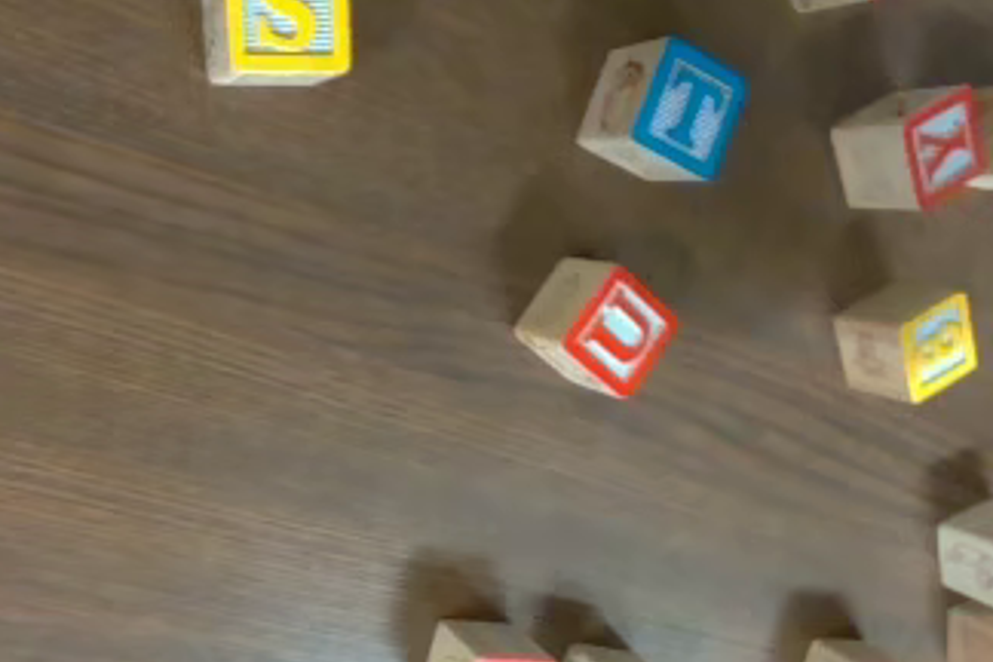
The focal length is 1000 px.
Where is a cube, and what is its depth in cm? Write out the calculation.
Position in the image: (669, 96)
Opposite edges: (599, 85), (731, 135)
Size in pixels = sqrt((731 - 599)^2 + (135 - 85)^2) = 141 px
True size: about 4.1 cm
Distance from the camera = focal length * true size / size in pixels = 1000 * 4.1 / 141 = 29.1 cm
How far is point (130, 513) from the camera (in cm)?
28.8
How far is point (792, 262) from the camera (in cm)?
34.7
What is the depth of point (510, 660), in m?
0.313
